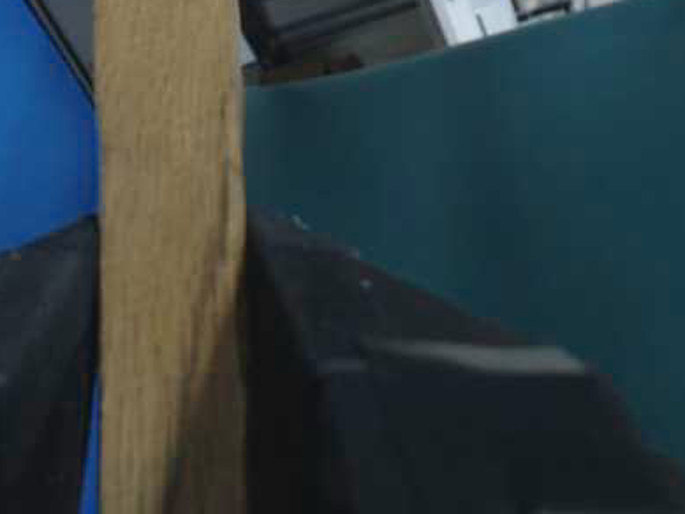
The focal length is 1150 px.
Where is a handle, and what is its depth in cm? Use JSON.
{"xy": [169, 104], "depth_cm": 14.3}
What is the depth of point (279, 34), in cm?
212.7
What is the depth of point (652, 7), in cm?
57.4
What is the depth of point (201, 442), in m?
0.127
